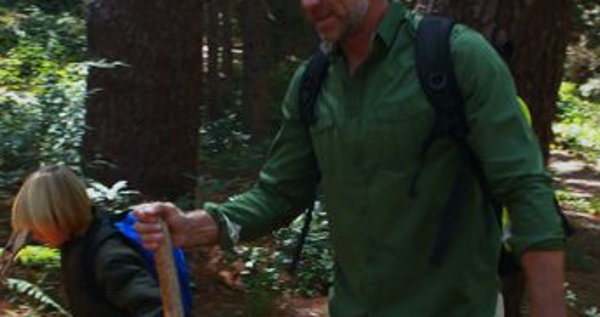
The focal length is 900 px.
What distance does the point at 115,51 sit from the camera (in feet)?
23.8

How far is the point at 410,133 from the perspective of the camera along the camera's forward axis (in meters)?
2.64

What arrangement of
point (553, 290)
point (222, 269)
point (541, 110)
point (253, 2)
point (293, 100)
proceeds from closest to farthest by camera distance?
1. point (553, 290)
2. point (293, 100)
3. point (541, 110)
4. point (222, 269)
5. point (253, 2)

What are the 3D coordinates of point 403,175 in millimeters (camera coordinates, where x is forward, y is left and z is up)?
(2668, -308, -49)

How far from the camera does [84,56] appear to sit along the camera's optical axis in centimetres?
777

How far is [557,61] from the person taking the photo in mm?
5330

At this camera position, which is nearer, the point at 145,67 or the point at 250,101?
the point at 145,67

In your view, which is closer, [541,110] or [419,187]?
[419,187]

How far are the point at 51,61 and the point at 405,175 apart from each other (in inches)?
268

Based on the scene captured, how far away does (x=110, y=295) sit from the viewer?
3.85 m

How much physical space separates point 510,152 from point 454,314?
1.74 ft

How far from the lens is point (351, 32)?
2.74 m

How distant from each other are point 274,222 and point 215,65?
1424 cm

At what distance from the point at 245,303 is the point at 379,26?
4.41 meters

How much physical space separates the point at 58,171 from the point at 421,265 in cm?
194

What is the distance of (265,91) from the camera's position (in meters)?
15.2

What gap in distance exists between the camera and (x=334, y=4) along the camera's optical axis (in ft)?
8.85

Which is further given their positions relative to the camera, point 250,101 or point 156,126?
point 250,101

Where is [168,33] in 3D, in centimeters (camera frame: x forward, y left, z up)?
(731, 108, 102)

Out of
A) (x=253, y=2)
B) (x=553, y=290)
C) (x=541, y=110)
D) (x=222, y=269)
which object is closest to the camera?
(x=553, y=290)

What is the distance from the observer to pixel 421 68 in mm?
2619

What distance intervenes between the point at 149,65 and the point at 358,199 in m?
4.79

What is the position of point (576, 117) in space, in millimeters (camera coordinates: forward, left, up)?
(32116, -9844, 1459)
